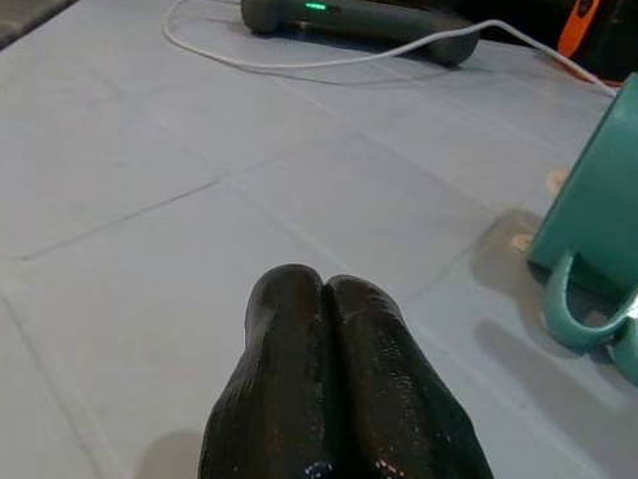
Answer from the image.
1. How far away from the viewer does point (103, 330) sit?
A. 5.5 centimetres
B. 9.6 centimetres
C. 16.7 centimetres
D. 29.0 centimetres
C.
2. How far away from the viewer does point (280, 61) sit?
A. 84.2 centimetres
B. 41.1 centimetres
B.
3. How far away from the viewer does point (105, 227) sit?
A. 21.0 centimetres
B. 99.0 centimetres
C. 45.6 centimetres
A.
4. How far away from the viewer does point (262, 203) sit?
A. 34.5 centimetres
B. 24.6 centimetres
B.
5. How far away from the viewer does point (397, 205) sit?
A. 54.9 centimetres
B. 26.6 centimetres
B.
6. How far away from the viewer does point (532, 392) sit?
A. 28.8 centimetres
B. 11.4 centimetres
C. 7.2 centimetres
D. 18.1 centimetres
D.
